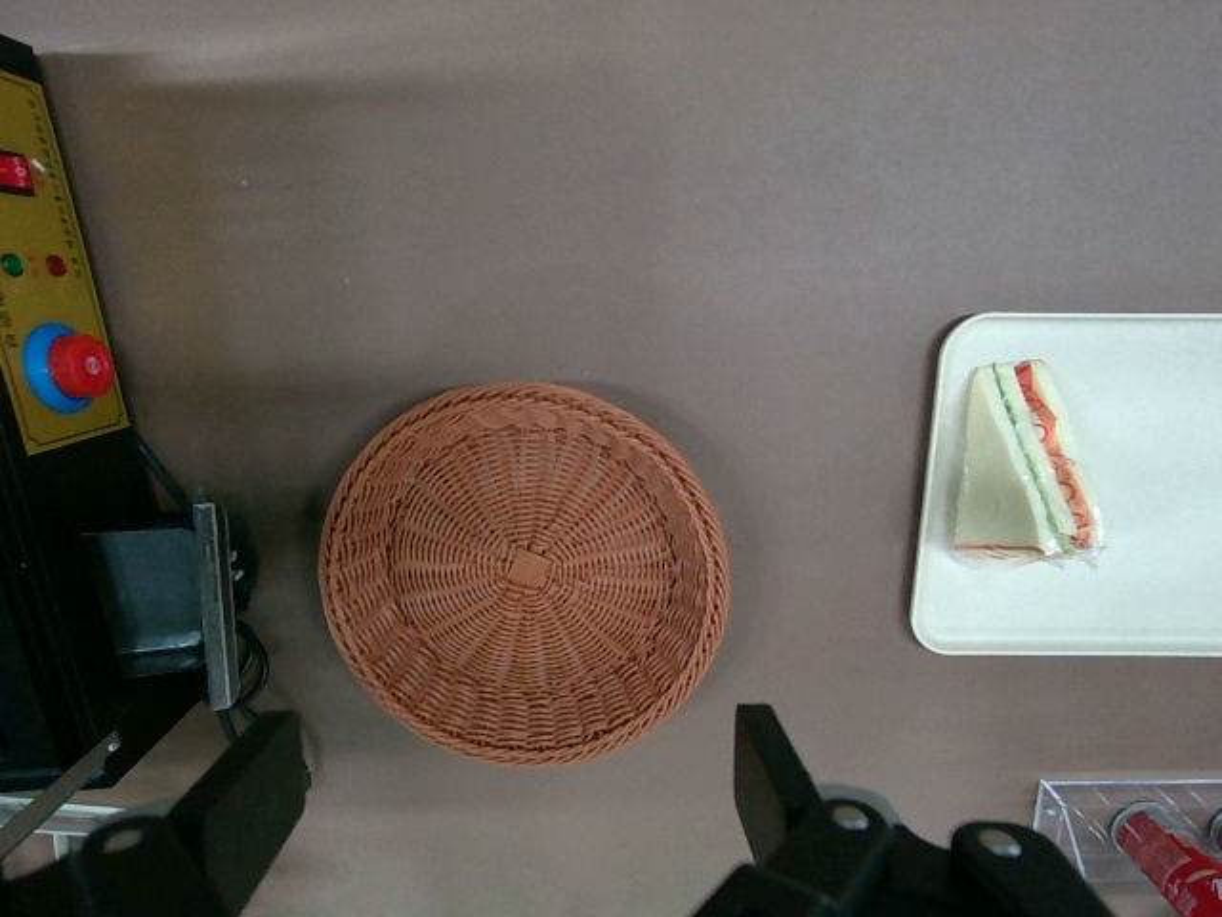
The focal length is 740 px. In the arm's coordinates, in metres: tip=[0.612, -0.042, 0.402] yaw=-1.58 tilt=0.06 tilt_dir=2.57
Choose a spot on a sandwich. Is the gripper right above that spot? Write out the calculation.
Sandwich: pixel (1024, 488)
Spot straight below the gripper: (610, 436)
Gap right in the picture ≈ 0.275 m
Gap up in the picture ≈ -0.033 m
Picture right, in the arm's axes = (cos(yaw), sin(yaw)) = (cos(-1.58), sin(-1.58)) = (-0.009, -1.000)
Picture up, in the arm's axes = (-sin(yaw), cos(yaw)) = (1.000, -0.009)
Move = gap right · picture right + gap up · picture up = 0.275 · (-0.009, -1.000) + (-0.033) · (1.000, -0.009) = (-0.035, -0.275) m
Target = tip + move = (0.612, -0.042) + (-0.035, -0.275) = (0.577, -0.317) m
Length of the move = √((-0.035)² + (-0.275)²) = 0.277 m
Lined up (within 0.02 m)? 0.277 ≥ 0.02, so no
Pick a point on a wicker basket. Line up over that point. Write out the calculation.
Wicker basket: pixel (524, 564)
Spot straight below the gripper: (610, 436)
Gap right in the picture ≈ -0.070 m
Gap up in the picture ≈ -0.107 m
Picture right, in the arm's axes = (cos(yaw), sin(yaw)) = (cos(-1.58), sin(-1.58)) = (-0.009, -1.000)
Picture up, in the arm's axes = (-sin(yaw), cos(yaw)) = (1.000, -0.009)
Move = gap right · picture right + gap up · picture up = -0.070 · (-0.009, -1.000) + (-0.107) · (1.000, -0.009) = (-0.106, 0.071) m
Target = tip + move = (0.612, -0.042) + (-0.106, 0.071) = (0.506, 0.029) m
Length of the move = √((-0.106)² + 0.071²) = 0.128 m
Already lined up (within 0.02 m)? 0.128 ≥ 0.02, so no
